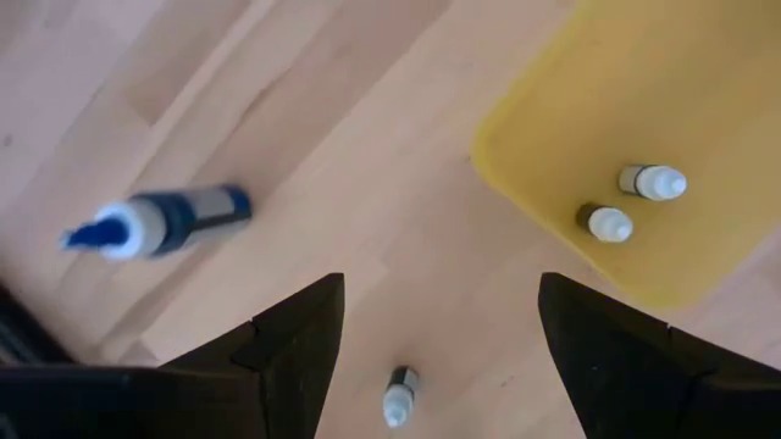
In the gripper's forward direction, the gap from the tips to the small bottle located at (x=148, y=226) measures 7.2 cm.
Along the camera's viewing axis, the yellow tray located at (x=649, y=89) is 22.1 cm out.
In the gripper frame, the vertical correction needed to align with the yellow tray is 5.1 cm up.
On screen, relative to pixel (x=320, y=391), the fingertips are higher.
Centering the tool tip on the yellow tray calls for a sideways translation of 13.4 cm to the right.
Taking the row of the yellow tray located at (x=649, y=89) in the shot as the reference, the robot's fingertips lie below it.
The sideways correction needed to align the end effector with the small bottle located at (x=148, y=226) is 12.4 cm to the left.
